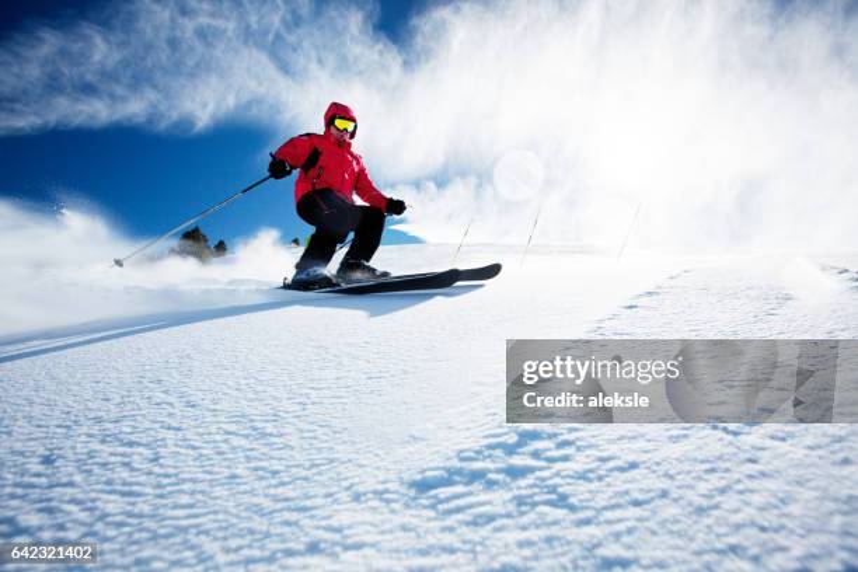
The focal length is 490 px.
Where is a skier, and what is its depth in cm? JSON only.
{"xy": [334, 201], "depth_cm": 319.5}
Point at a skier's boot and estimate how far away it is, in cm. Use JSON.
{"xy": [358, 271], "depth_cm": 323.8}
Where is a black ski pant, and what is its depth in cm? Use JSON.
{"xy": [338, 227], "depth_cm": 322.5}
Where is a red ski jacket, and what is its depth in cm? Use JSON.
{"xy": [330, 163], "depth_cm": 324.6}
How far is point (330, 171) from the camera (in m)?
3.242
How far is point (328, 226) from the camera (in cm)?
321.8
